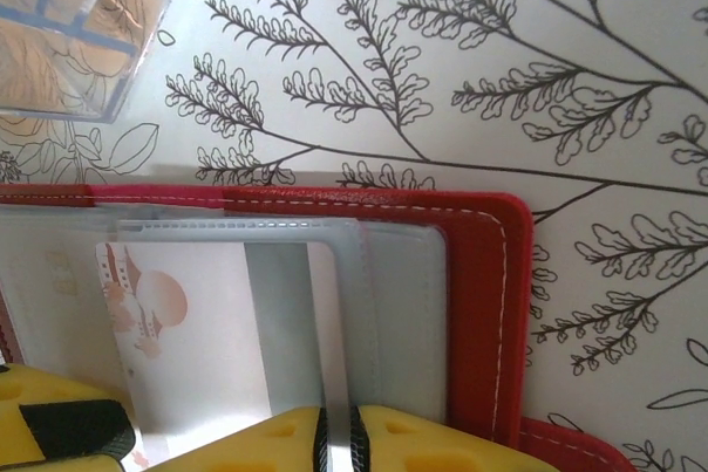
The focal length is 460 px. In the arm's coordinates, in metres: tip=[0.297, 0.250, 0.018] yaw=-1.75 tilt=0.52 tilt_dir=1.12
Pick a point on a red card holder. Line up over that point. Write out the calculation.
Red card holder: pixel (488, 227)
Where the gripper would land: (342, 425)
Gap right in the image: about 0.025 m
Gap up in the image: about 0.044 m
Image right, in the arm's axes = (cos(yaw), sin(yaw)) = (cos(-1.75), sin(-1.75)) = (-0.178, -0.984)
Image up, in the arm's axes = (-sin(yaw), cos(yaw)) = (0.984, -0.178)
Move = gap right * image right + gap up * image up = 0.025 * (-0.178, -0.984) + 0.044 * (0.984, -0.178) = (0.039, -0.032) m
Goal = tip + move = (0.297, 0.250) + (0.039, -0.032) = (0.336, 0.218) m
Distance to move = sqrt(0.039^2 + (-0.032)^2) = 0.050 m
Lined up to begin with (within 0.02 m)? 0.050 >= 0.02, so no
